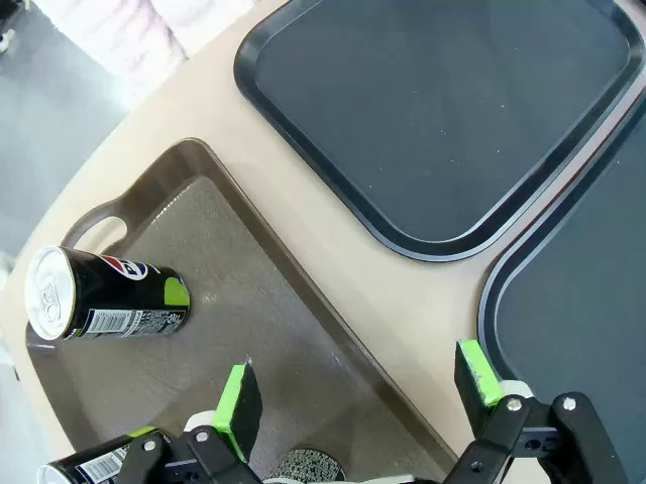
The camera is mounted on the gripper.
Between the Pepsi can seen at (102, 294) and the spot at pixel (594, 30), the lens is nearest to the Pepsi can seen at (102, 294).
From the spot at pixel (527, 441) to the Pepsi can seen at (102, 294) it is 20.1 cm.
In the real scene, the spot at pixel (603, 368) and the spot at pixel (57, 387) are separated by 47.5 cm, point to point.
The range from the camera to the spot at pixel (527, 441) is 8.4 cm.
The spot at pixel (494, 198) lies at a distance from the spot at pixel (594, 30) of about 22.2 cm.
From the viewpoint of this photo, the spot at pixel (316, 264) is 25.4 cm away.
